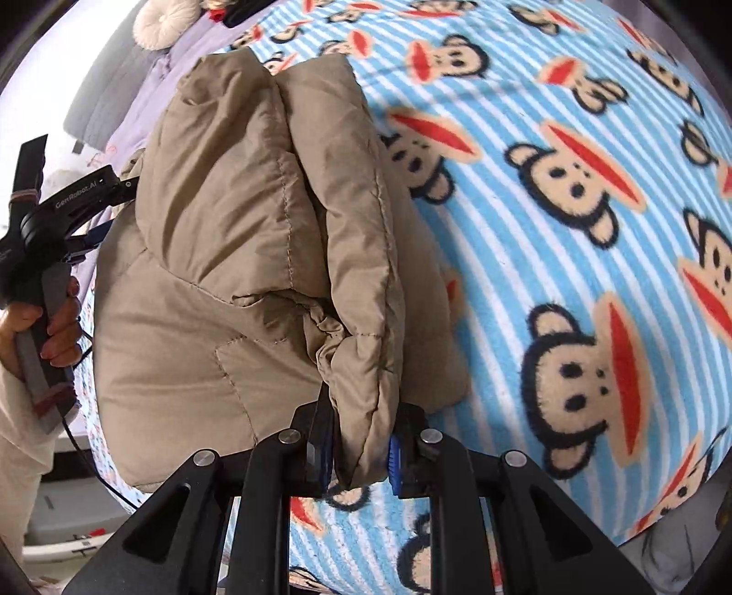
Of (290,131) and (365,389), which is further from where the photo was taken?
(290,131)

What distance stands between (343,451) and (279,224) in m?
0.087

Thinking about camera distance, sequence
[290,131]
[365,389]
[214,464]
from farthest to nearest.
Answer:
[290,131]
[365,389]
[214,464]

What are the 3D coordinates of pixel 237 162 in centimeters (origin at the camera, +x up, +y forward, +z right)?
(6.8, 10.6, -5.5)

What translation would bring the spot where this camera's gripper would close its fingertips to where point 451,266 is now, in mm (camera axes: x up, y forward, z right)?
(62, 16, 49)

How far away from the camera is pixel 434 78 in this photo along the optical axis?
158mm

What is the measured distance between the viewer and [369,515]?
0.425 feet

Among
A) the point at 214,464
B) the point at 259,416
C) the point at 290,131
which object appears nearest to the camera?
the point at 214,464

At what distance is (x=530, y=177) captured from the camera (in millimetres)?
127

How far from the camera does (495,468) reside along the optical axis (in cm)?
6.5

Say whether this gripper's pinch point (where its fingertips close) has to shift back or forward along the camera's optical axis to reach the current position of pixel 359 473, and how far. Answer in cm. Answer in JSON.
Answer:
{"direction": "back", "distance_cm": 4.5}

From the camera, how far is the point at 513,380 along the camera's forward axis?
11.7 cm

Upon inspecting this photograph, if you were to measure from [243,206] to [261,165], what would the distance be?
0.020 m

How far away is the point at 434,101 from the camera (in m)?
0.158

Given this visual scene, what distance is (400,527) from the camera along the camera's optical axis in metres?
0.119

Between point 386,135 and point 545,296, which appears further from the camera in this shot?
point 386,135

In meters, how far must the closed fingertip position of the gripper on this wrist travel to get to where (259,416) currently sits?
0.072

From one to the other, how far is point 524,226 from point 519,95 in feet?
0.356

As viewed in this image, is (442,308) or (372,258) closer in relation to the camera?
(372,258)

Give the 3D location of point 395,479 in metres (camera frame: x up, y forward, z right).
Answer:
(-0.048, 0.071, 0.011)

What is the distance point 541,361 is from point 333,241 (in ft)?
0.356

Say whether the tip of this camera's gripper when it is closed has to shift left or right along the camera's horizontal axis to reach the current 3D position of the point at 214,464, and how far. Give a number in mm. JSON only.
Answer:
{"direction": "left", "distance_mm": 41}

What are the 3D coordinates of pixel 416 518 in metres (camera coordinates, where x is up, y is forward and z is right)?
(-0.109, 0.117, 0.030)

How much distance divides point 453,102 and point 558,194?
10.2 cm

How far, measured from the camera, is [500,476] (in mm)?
61

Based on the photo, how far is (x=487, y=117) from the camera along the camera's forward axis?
142 mm

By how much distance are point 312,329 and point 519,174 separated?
146 millimetres
